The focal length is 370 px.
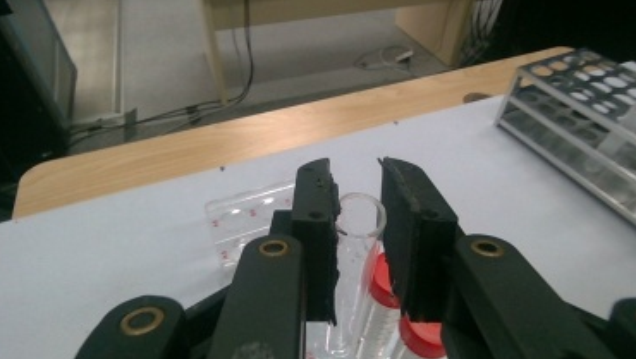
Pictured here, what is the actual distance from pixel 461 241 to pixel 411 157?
1.043ft

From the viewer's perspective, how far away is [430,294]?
8.5 centimetres

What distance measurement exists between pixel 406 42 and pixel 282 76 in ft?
2.609

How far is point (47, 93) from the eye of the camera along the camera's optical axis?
1226 millimetres

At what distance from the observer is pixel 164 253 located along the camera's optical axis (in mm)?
299

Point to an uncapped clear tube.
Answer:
[358,229]

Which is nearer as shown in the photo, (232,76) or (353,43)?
(232,76)

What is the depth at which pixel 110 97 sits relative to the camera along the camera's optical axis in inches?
67.02

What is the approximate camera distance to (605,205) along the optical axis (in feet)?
1.116

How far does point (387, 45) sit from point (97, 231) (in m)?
2.047

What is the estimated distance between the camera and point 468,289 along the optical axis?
67 mm

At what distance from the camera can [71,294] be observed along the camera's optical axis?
0.273 meters

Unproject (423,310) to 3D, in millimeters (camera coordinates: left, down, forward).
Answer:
(-25, 30, 86)

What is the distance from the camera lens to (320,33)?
2.208 meters

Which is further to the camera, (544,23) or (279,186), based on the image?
(544,23)

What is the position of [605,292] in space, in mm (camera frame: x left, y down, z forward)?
(-218, 86, 278)

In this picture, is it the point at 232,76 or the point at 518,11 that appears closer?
the point at 518,11

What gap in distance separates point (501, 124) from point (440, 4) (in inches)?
63.04
